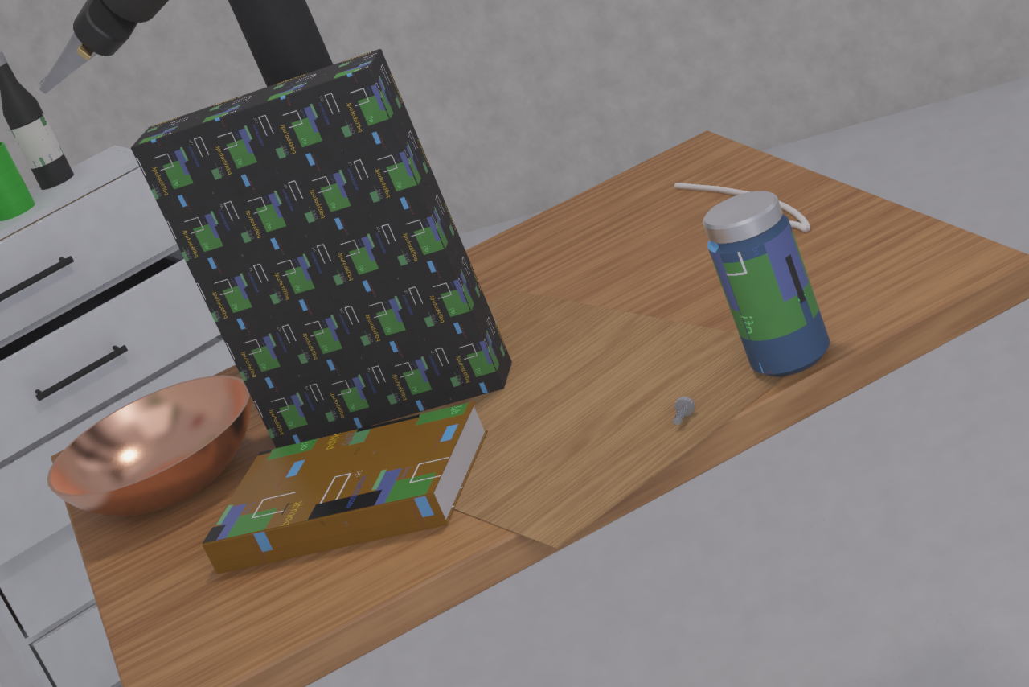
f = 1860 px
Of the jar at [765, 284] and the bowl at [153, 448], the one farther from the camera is the bowl.
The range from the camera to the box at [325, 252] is 4.8 ft.
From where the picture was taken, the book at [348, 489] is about 4.5 ft away.
